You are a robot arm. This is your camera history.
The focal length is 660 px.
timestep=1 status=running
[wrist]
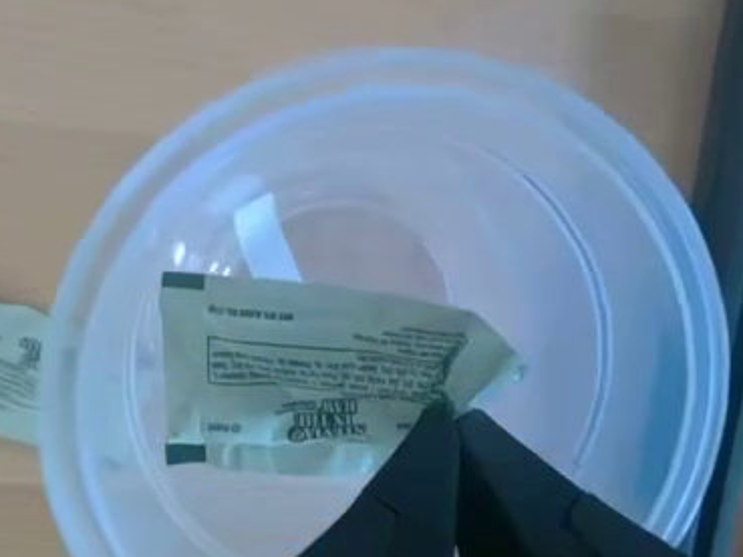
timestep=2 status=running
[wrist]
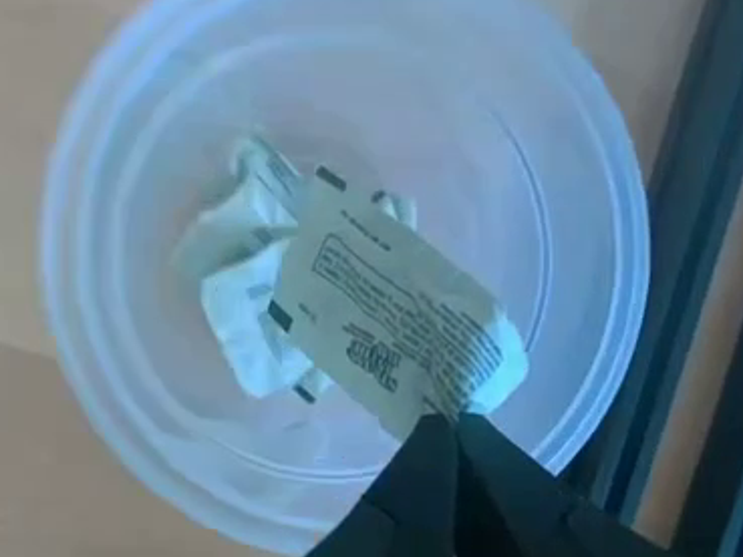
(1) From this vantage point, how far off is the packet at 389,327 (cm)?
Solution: 11.6
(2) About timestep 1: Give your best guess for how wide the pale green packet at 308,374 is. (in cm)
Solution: 3.1
